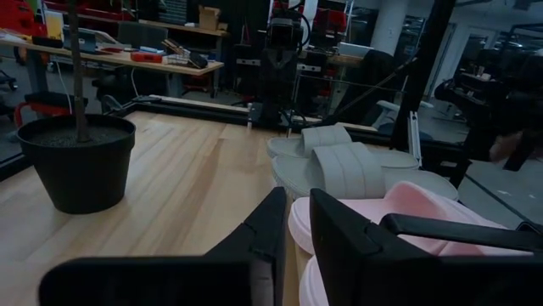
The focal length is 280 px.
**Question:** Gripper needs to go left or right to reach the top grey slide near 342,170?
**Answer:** Right!

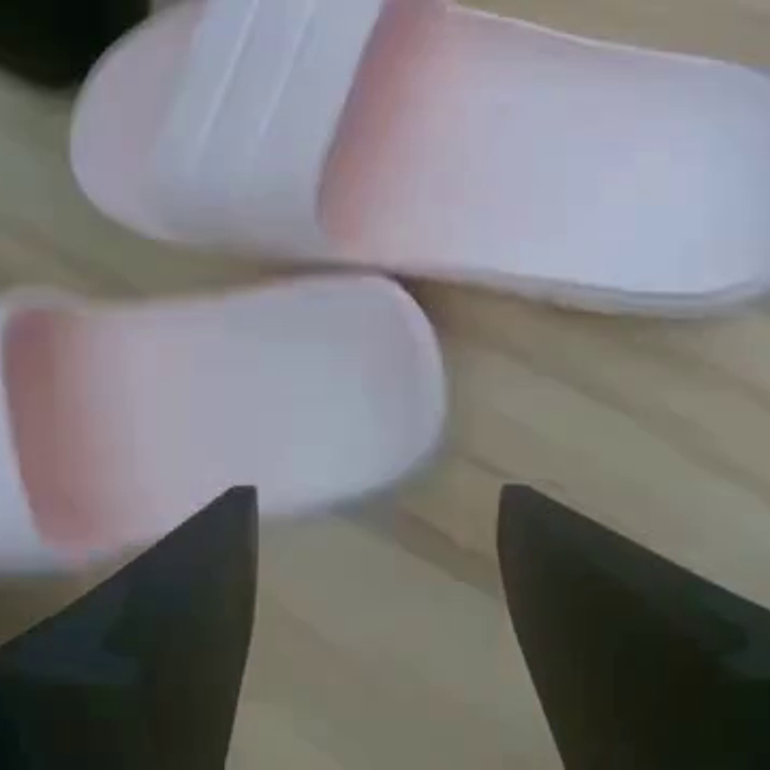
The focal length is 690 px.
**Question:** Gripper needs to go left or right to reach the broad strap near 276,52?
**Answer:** Left!

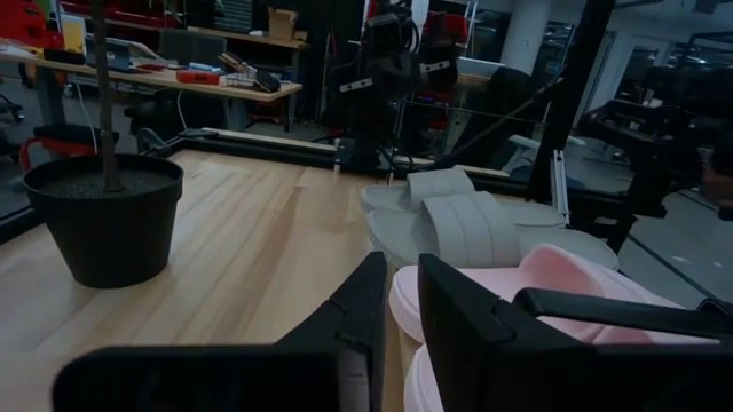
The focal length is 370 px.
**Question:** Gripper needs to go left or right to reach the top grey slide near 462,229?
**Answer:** Right!

